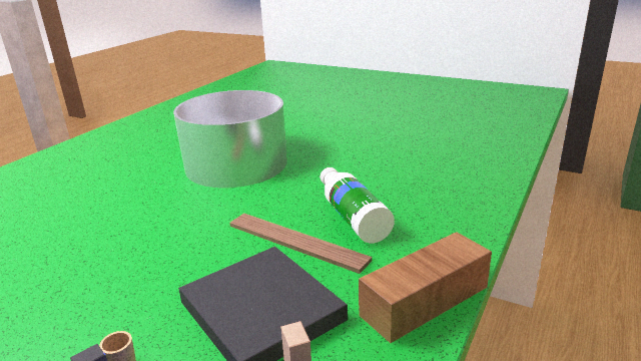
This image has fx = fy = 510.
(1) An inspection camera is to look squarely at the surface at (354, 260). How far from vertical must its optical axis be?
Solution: 0°
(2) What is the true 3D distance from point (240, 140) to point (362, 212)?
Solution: 26.5 cm
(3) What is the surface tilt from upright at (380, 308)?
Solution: 0°
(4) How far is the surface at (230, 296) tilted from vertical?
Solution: 90°
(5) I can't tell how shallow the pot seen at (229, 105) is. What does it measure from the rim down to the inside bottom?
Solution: 11.3 cm
